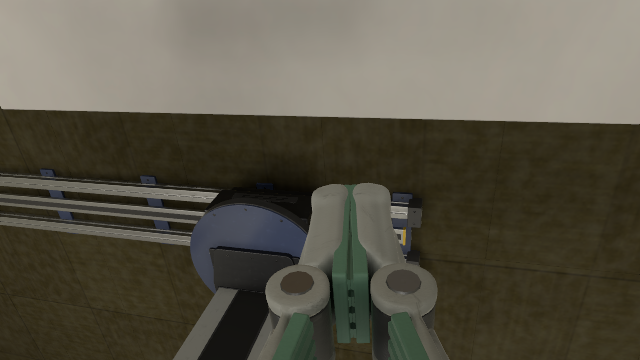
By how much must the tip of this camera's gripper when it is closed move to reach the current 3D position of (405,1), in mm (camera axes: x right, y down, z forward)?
(62, -169, 230)

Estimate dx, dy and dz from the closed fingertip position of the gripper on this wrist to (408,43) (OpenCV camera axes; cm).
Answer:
(6.8, -13.9, 24.6)

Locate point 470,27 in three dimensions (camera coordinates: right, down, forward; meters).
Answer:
(0.126, -0.128, 0.362)

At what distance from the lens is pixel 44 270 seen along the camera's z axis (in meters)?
1.989

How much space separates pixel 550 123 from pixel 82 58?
1062 millimetres

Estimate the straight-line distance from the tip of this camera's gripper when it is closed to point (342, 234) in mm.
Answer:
19

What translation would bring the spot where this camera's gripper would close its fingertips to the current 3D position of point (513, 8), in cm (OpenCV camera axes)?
(14.6, -15.6, 21.3)

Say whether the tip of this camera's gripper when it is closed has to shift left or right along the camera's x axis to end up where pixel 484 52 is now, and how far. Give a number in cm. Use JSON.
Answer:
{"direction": "right", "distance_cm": 13.0}

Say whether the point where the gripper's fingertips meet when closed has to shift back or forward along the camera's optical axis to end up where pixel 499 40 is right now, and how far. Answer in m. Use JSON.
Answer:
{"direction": "forward", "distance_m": 0.227}

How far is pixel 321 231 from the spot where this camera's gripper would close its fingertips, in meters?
0.019

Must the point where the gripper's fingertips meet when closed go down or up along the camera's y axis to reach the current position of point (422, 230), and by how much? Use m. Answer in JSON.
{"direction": "down", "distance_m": 0.141}

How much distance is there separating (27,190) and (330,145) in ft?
4.270

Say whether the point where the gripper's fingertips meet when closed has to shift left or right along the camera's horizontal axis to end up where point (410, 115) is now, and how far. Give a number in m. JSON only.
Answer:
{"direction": "right", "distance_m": 0.076}

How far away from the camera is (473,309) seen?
1.467 metres

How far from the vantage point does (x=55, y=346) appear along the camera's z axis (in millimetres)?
2303

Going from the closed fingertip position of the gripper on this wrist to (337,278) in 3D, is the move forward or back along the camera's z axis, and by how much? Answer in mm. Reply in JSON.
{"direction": "back", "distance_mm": 31}

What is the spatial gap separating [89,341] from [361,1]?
2.387 m

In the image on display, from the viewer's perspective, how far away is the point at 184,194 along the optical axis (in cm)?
148.9

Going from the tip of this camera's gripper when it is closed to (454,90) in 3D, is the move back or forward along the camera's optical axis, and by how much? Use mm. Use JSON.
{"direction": "forward", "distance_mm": 256}

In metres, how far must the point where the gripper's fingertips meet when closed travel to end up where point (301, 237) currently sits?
1.065
